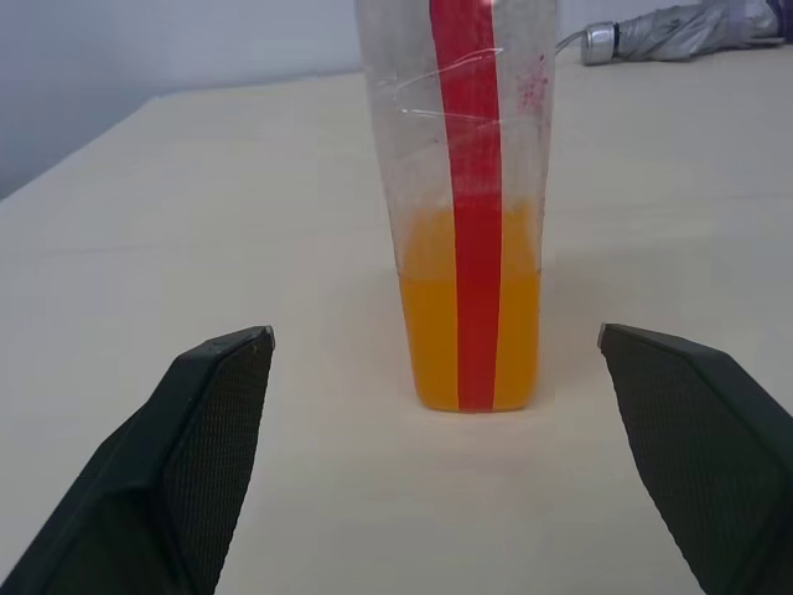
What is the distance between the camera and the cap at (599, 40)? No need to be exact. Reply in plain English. Depth: 475 millimeters.
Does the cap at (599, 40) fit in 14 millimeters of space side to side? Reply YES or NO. NO.
